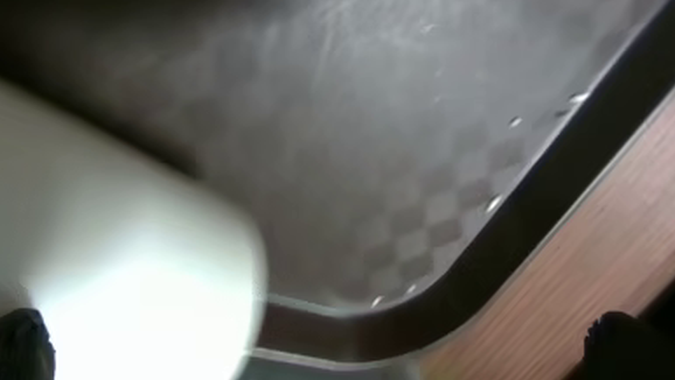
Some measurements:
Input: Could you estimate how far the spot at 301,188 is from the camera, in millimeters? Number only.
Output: 174
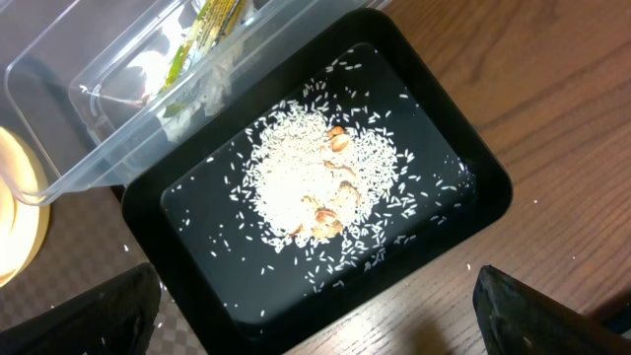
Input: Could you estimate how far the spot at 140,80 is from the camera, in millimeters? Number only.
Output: 310
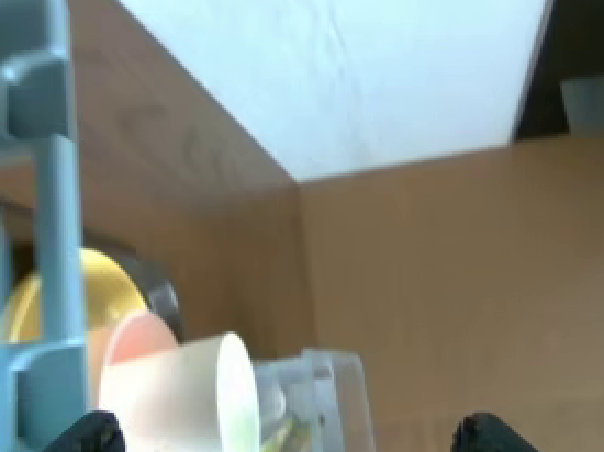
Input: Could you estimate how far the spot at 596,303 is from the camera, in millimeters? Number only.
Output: 1129
